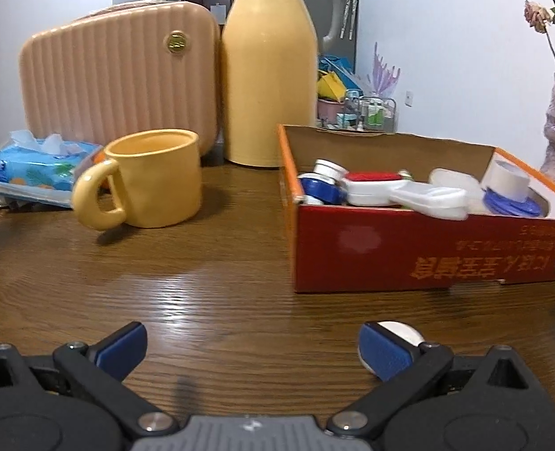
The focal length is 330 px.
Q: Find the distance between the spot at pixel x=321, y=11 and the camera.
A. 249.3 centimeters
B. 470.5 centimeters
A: A
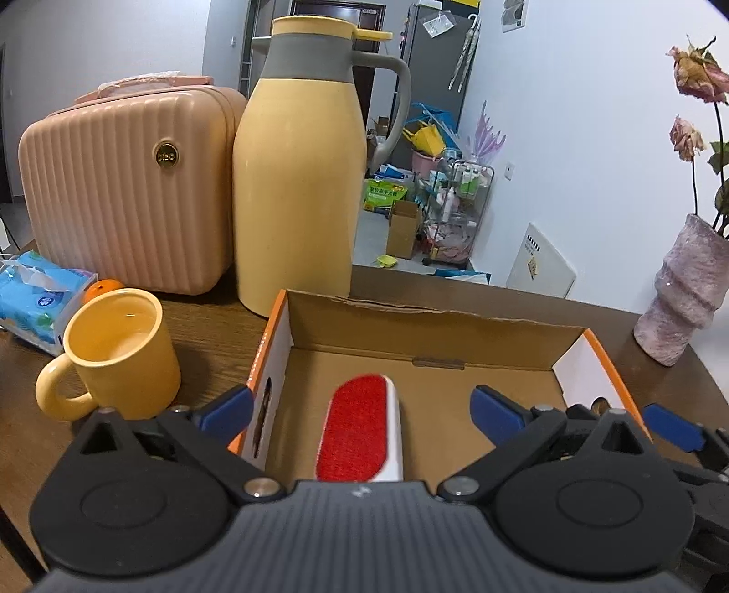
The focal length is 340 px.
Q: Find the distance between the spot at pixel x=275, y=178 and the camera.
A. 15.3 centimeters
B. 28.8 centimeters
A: B
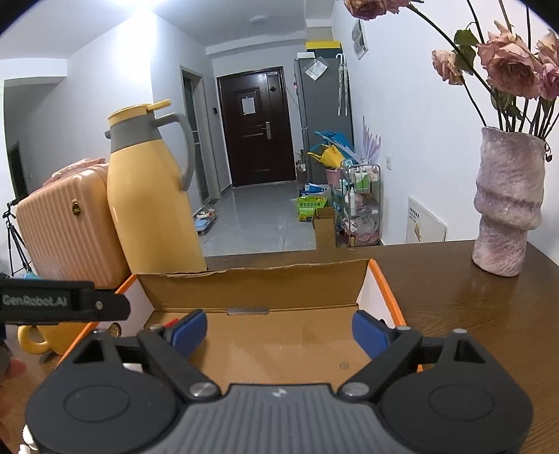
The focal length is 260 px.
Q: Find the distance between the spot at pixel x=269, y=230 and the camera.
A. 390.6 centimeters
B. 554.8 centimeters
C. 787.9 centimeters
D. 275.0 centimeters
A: D
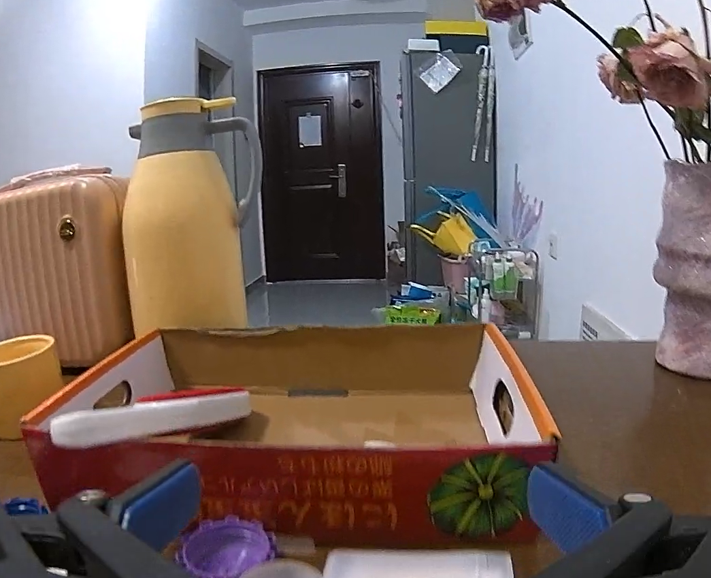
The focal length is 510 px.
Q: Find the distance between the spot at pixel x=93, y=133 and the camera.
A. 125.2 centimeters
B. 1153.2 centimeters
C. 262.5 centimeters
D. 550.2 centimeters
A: C
